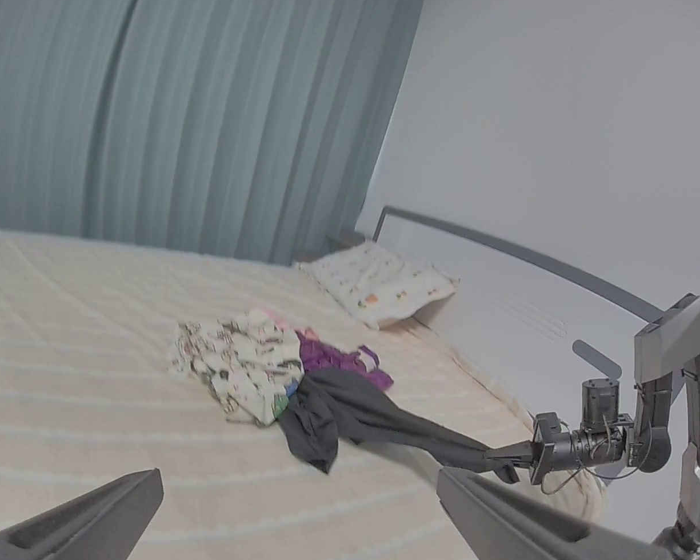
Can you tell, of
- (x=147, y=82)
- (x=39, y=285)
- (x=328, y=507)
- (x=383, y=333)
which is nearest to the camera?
(x=328, y=507)

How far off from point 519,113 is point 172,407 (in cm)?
142.9

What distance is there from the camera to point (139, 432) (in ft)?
1.078

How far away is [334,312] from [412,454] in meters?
0.650

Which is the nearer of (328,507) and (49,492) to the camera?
(49,492)

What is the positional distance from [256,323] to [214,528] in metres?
0.423

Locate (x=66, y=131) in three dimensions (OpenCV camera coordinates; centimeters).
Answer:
(-139.4, -85.1, 104.0)

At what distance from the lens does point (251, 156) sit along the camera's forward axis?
1542 millimetres

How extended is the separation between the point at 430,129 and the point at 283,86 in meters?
0.818

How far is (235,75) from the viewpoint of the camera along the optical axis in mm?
1374

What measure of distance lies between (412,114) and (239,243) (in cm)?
124.9

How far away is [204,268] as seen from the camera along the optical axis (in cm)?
111.0

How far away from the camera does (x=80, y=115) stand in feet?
3.453

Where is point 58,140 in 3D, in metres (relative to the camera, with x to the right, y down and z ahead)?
(-1.444, -0.813, 1.030)

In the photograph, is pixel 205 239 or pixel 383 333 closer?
pixel 383 333

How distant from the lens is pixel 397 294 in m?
1.114

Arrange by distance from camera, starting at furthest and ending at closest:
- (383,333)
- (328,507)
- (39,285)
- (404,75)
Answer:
1. (404,75)
2. (383,333)
3. (39,285)
4. (328,507)

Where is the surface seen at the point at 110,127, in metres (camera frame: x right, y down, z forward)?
(-1.173, -0.849, 1.159)

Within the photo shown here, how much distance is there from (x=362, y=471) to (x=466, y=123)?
142.1cm

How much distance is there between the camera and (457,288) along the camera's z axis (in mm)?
1136

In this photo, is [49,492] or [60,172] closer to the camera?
[49,492]

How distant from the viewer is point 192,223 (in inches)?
59.70

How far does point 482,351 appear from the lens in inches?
38.59
